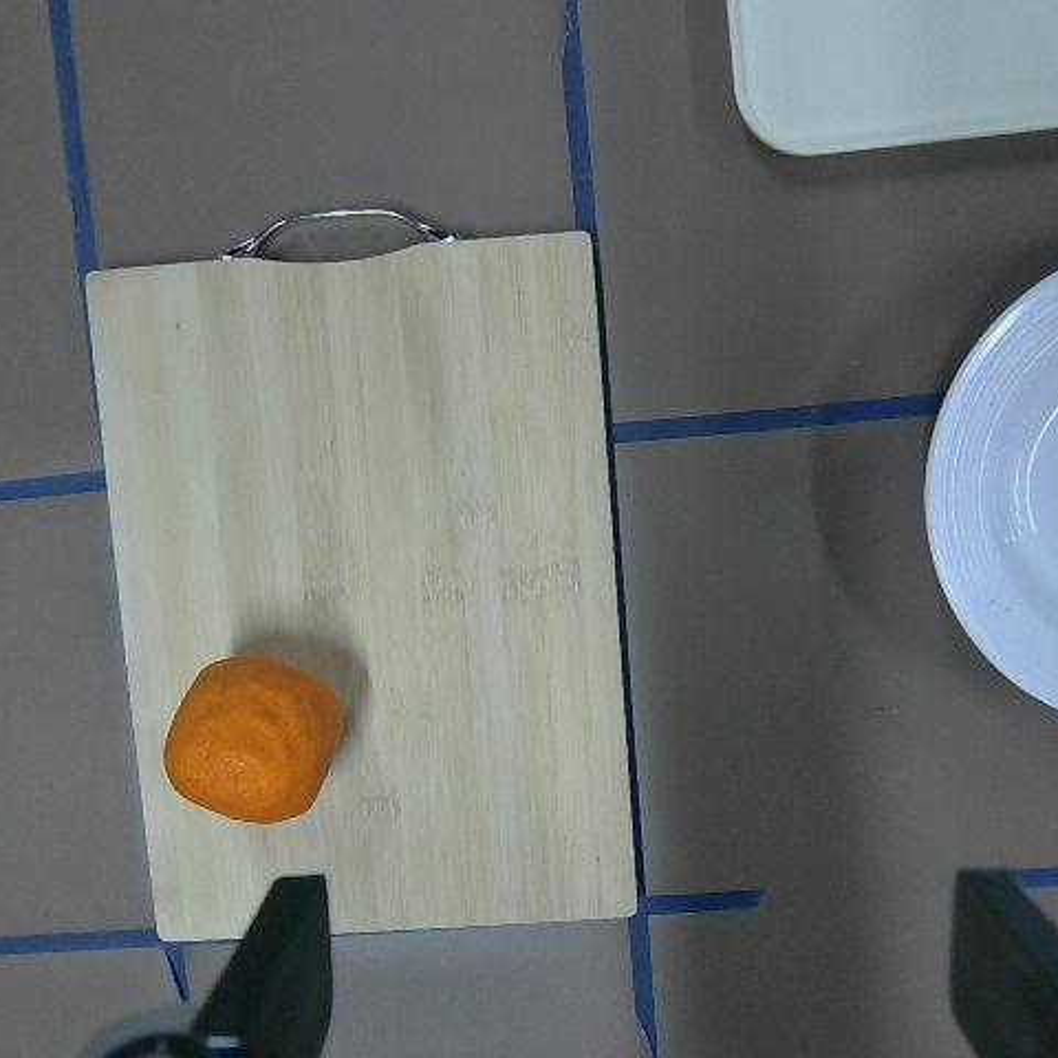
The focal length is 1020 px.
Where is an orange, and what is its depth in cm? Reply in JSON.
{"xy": [254, 728], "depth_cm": 43.2}
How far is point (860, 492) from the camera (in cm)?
49.7
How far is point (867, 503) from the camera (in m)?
0.50
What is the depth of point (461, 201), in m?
0.49
